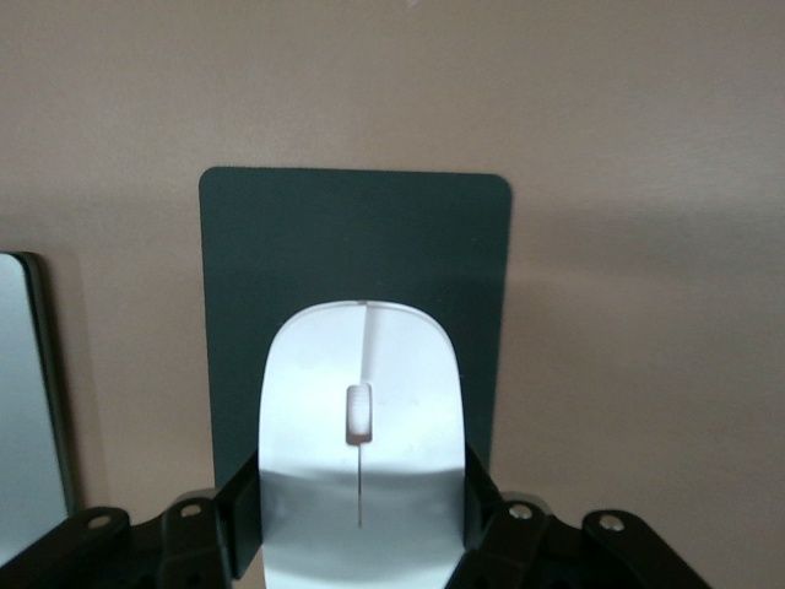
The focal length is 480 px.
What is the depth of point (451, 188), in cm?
24.0
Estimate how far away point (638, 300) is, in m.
0.245
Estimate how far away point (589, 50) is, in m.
0.222
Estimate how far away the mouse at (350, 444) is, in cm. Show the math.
Physical size ~ 5.4 cm
Endpoints: (259, 444), (464, 444)
Apparent size = 464 - 259 = 205 px
Depth = focal length * physical size / apparent size = 480 * 5.4 / 205 = 12.6 cm
